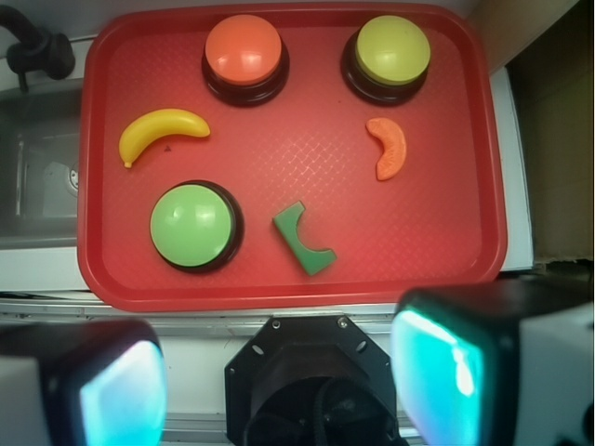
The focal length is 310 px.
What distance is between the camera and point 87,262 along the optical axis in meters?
0.273

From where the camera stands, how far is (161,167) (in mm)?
292

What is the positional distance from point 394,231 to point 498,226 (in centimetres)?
10.3

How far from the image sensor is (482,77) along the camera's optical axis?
0.299 metres

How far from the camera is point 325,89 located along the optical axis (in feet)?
0.993

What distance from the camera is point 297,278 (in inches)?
11.38

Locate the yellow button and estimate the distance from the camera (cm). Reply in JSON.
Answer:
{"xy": [391, 52], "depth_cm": 27.4}

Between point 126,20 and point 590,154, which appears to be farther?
point 126,20

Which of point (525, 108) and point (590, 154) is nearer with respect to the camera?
point (590, 154)

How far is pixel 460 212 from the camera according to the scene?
29.8 cm

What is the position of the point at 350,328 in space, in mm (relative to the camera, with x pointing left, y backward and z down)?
(-61, -270, 90)

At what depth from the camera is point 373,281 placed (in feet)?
0.956

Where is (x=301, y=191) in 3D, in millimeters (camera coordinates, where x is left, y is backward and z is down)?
(-18, -294, -34)

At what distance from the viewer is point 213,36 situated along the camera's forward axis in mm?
271

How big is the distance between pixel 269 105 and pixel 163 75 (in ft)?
0.364

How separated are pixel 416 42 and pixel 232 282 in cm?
28.4

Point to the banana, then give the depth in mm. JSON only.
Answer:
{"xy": [160, 131], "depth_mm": 277}

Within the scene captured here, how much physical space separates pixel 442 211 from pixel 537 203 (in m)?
0.105
